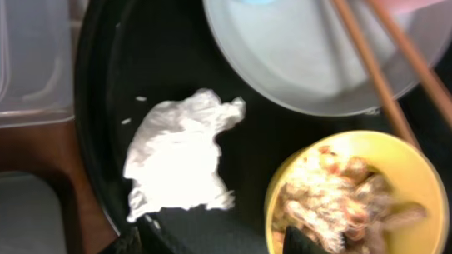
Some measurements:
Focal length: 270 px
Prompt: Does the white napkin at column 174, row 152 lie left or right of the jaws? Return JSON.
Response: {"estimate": "left"}

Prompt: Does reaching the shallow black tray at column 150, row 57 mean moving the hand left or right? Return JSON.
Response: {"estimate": "left"}

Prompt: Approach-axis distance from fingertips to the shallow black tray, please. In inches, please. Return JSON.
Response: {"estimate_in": 5.4}

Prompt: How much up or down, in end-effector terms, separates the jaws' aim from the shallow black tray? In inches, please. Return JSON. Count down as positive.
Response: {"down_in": -1.7}

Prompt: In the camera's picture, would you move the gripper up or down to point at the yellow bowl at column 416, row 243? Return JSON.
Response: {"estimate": "down"}

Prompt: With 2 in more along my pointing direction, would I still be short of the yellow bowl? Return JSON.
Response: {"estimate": true}

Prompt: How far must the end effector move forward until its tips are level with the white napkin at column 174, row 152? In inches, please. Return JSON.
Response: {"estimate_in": 3.3}

